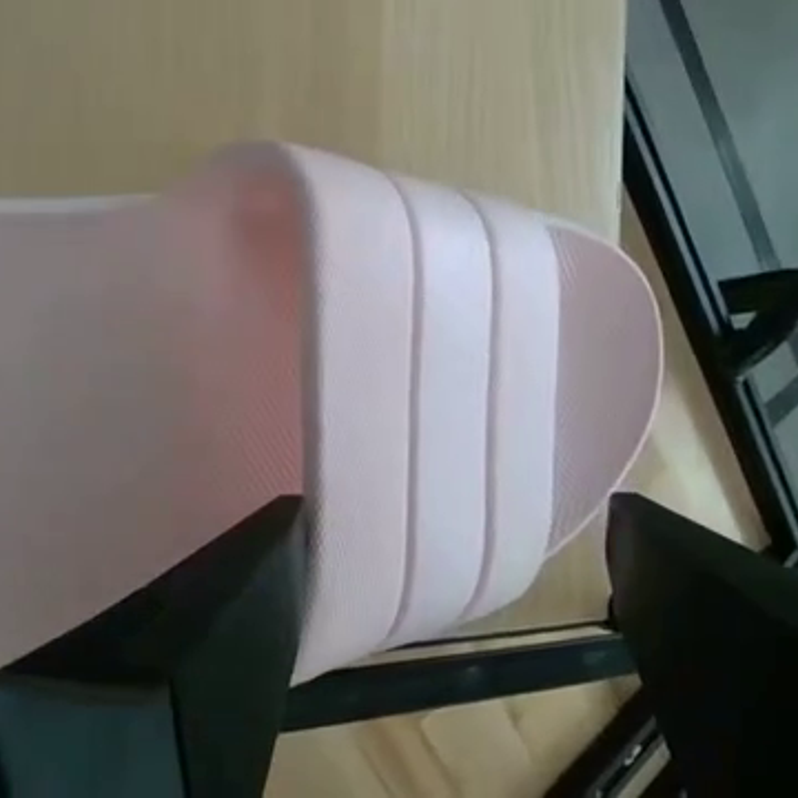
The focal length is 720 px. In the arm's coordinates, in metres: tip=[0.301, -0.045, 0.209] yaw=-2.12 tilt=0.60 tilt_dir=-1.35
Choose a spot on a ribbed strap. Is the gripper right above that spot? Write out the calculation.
Ribbed strap: at (342, 510)
Going straight down, the gripper lands at: (430, 517)
Offset right in the image ~ -0.018 m
Offset up in the image ~ 0.002 m
Image right, in the arm's axes = (cos(yaw), sin(yaw)) = (cos(-2.12), sin(-2.12)) = (-0.522, -0.853)
Image up, in the arm's axes = (-sin(yaw), cos(yaw)) = (0.853, -0.522)
Move = offset right * image right + offset up * image up = -0.018 * (-0.522, -0.853) + 0.002 * (0.853, -0.522) = (0.011, 0.014) m
Target = tip + move = (0.301, -0.045) + (0.011, 0.014) = (0.312, -0.031) m
Length of the move = sqrt(0.011**2 + 0.014**2) = 0.018 m
Lined up (within 0.02 m)? 0.018 < 0.02, so yes
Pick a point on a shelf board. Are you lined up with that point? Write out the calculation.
Shelf board: at (120, 89)
Going straight down, the gripper lands at: (430, 517)
Offset right in the image ~ -0.045 m
Offset up in the image ~ 0.091 m
Image right, in the arm's axes = (cos(yaw), sin(yaw)) = (cos(-2.12), sin(-2.12)) = (-0.522, -0.853)
Image up, in the arm's axes = (-sin(yaw), cos(yaw)) = (0.853, -0.522)
Move = offset right * image right + offset up * image up = -0.045 * (-0.522, -0.853) + 0.091 * (0.853, -0.522) = (0.101, -0.009) m
Target = tip + move = (0.301, -0.045) + (0.101, -0.009) = (0.402, -0.054) m
Length of the move = sqrt(0.101**2 + (-0.009)**2) = 0.101 m
Lined up (within 0.02 m)? 0.101 >= 0.02, so no
